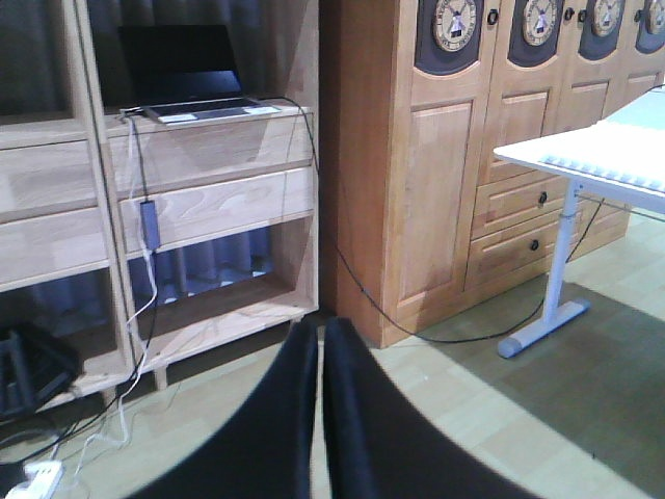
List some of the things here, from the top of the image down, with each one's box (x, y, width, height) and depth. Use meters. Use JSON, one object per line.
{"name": "wooden cabinet", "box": [321, 0, 344, 346], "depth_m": 1.603}
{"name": "wooden cabinet", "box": [0, 0, 318, 396], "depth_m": 1.392}
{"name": "black laptop", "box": [118, 25, 160, 100], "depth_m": 1.392}

